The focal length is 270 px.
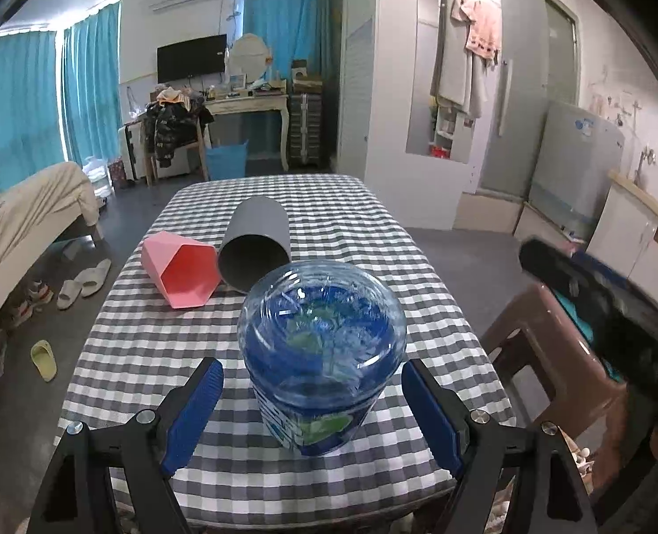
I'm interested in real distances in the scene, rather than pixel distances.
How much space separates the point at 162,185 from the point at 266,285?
2.558 m

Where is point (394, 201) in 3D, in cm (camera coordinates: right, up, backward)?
(35.2, 35.5, -142.0)

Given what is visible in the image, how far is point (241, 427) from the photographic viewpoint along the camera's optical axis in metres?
0.155

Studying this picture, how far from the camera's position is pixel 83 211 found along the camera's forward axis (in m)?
1.080

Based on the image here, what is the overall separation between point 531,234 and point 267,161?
2.357m

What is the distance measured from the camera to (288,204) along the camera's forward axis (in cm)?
44.5

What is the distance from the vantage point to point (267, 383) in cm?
9.0

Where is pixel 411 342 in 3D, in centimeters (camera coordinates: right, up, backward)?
(7.3, -6.5, -22.6)

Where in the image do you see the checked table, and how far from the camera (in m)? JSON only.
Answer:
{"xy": [344, 234], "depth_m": 0.364}

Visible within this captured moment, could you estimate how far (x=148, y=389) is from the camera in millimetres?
165

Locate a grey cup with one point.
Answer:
(255, 244)

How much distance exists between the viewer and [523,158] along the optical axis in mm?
1333

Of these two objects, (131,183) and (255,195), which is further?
(131,183)

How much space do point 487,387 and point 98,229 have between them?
1958mm

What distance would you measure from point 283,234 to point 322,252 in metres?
0.084

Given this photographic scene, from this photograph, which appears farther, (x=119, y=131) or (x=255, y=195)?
(x=119, y=131)

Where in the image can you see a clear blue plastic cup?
[322, 358]

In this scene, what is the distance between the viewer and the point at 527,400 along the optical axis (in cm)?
67.8

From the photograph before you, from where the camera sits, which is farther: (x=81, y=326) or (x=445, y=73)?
(x=445, y=73)

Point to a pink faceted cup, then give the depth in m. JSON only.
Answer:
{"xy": [181, 269], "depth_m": 0.247}

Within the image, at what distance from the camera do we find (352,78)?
4.548 ft
